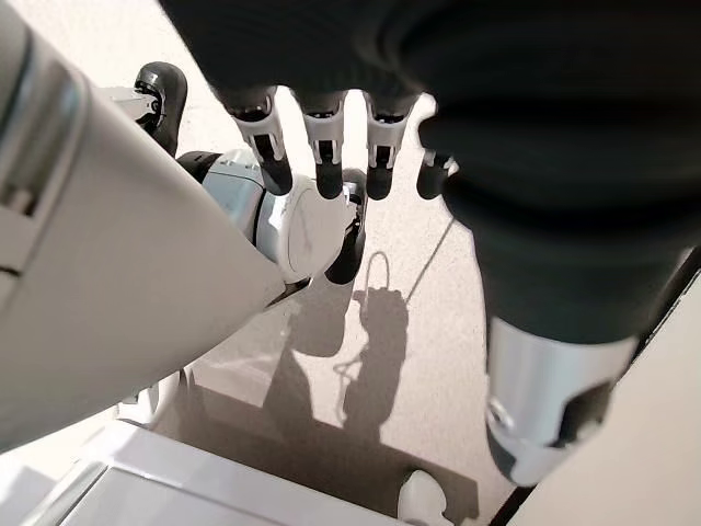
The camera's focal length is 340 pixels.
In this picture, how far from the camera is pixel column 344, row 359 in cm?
65.5 cm
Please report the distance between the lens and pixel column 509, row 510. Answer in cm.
68.6 cm
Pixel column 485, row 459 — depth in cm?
66.5 cm
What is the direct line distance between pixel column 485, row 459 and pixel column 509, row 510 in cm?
12.6 cm
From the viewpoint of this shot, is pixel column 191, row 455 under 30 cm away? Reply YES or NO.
NO
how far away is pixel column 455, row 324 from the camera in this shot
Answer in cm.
61.7 cm
